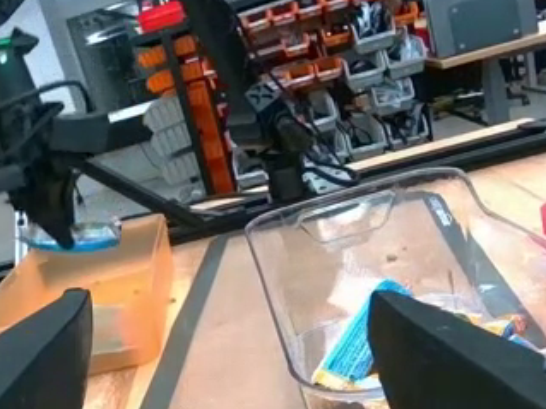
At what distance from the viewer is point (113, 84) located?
4930 mm

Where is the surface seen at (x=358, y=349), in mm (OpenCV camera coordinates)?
(57, 101, 395)

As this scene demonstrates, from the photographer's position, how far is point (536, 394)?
0.231 feet

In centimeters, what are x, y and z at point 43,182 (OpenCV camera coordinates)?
(-21.9, -2.2, 50.2)

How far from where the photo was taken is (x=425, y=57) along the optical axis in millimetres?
2334

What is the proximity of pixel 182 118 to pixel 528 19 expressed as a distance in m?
1.56

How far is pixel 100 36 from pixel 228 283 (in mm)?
4720

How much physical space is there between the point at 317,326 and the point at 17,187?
0.30 meters

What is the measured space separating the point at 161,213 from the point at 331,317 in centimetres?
30.3

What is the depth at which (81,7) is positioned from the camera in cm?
472.4

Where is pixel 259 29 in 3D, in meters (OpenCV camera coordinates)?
(-0.065, -0.719, 2.316)

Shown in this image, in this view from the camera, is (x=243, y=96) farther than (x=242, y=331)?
Yes

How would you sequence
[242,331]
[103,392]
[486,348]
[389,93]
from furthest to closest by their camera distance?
[389,93]
[242,331]
[103,392]
[486,348]

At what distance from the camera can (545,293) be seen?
1.333 feet

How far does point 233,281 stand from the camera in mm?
618

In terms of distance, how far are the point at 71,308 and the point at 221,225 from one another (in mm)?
687

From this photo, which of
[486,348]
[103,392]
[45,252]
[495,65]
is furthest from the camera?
[495,65]

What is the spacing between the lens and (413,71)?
2297 millimetres

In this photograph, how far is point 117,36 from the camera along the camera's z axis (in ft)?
15.72

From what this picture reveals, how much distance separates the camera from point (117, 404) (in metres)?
0.43

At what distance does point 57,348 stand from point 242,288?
52.0 centimetres

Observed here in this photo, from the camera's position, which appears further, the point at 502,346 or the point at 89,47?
the point at 89,47

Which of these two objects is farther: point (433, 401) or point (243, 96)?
point (243, 96)
